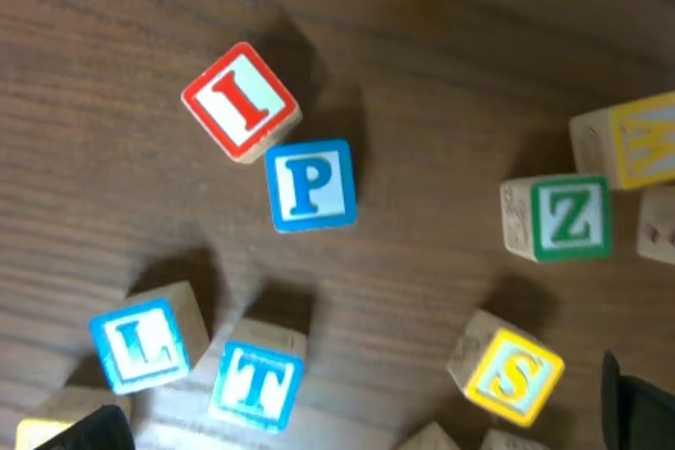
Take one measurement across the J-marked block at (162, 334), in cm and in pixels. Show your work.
Real size ≈ 3.9 cm
Endpoints: (99, 356), (202, 322)
Size in the image = sqrt((202 - 99)^2 + (356 - 322)^2) = 108 px
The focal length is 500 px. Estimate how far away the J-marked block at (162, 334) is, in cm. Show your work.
Distance = focal length * real size / size in the image = 500 * 3.9 / 108 = 18.1 cm
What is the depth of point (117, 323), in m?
0.176
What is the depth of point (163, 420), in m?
0.215
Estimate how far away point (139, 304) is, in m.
0.177
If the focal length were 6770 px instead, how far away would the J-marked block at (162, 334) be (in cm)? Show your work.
Distance = focal length * real size / size in the image = 6770 * 3.9 / 108 = 244.5 cm
